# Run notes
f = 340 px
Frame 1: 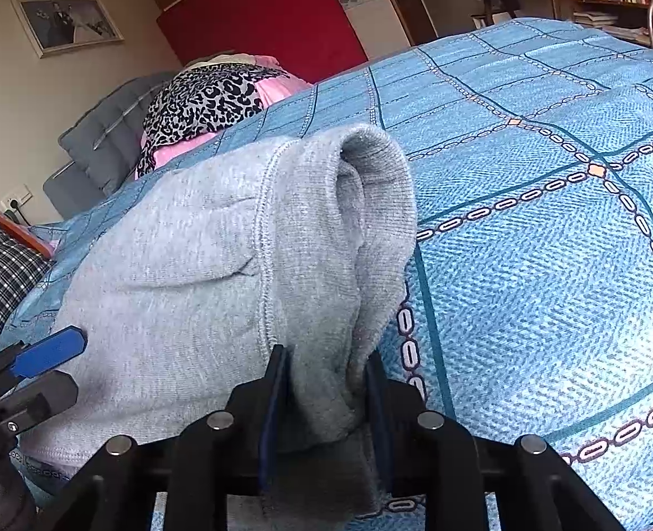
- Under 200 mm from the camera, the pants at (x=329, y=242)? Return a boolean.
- True
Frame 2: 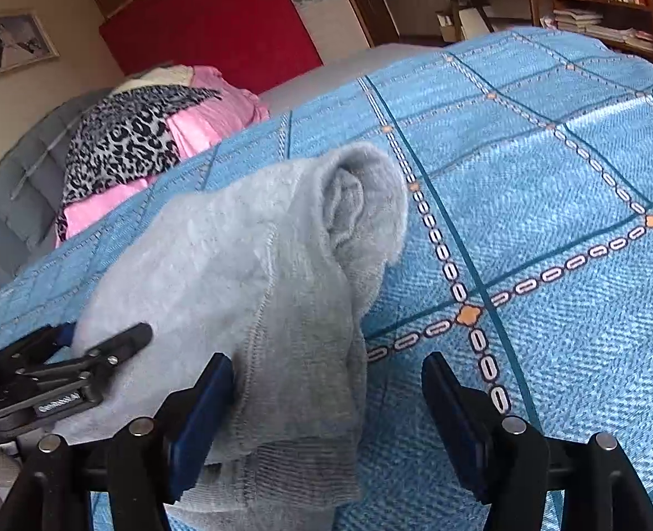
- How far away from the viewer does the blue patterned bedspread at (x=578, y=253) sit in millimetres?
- 140 mm
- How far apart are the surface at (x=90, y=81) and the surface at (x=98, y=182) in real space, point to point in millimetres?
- 2242 mm
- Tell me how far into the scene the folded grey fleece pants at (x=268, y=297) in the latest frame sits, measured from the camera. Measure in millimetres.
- 136 mm
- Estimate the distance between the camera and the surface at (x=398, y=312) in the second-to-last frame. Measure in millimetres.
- 152 mm
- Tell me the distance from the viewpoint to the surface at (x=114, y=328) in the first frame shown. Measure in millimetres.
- 160 mm
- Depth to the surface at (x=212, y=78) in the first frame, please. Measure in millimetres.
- 1171 mm
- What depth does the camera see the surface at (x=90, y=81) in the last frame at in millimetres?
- 2086 mm
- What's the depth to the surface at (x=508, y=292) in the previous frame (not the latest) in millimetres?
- 129 mm
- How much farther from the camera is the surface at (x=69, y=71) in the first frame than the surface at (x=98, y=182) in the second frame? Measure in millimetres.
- 589 mm
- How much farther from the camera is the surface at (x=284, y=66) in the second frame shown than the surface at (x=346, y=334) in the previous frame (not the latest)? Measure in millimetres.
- 2717 mm
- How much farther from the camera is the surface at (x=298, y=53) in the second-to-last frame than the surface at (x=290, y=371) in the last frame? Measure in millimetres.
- 2918 mm
